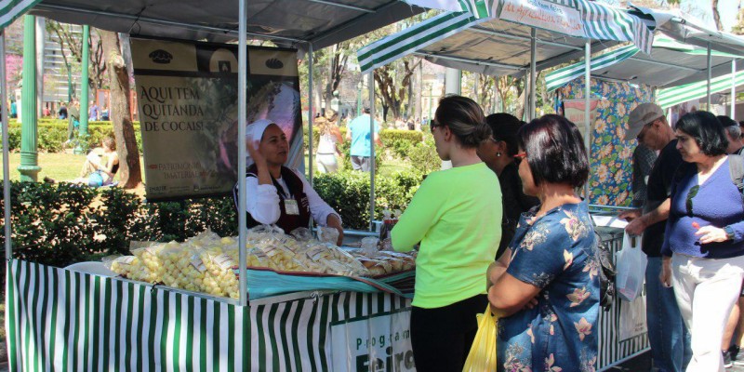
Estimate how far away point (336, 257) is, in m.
3.961
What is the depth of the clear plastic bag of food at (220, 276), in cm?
358.4
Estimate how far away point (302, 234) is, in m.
4.676
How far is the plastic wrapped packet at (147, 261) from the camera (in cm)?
391.9
